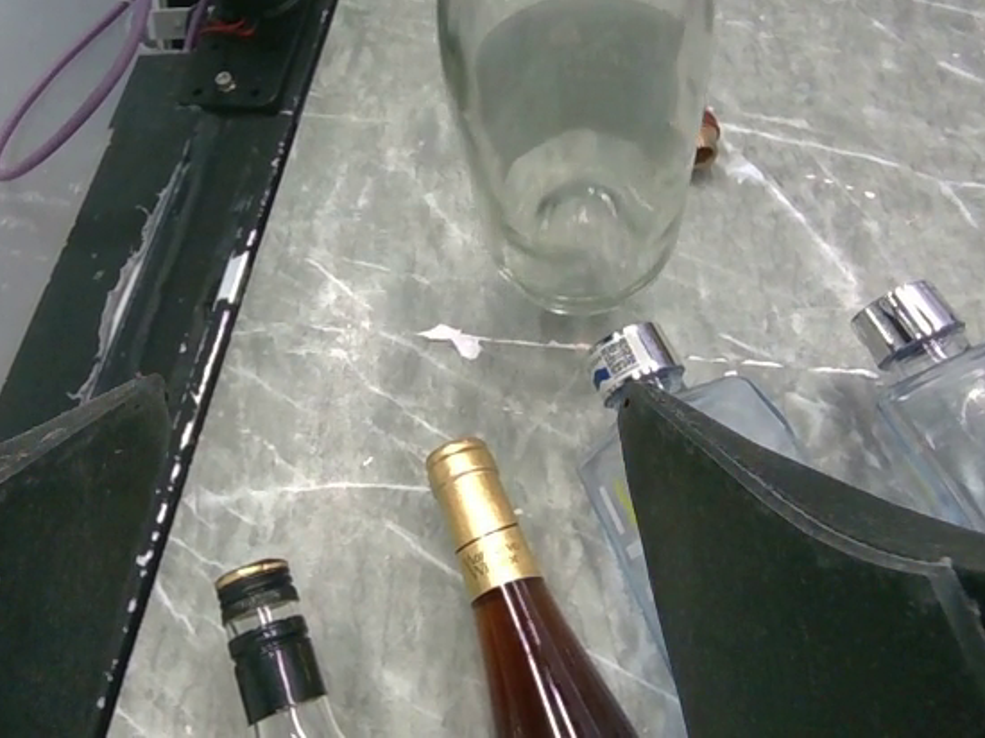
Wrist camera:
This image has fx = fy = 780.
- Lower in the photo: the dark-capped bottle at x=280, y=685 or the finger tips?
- The dark-capped bottle at x=280, y=685 is lower in the photo.
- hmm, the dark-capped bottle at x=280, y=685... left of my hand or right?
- It's left for the dark-capped bottle at x=280, y=685.
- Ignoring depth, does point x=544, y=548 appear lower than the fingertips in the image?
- Yes.
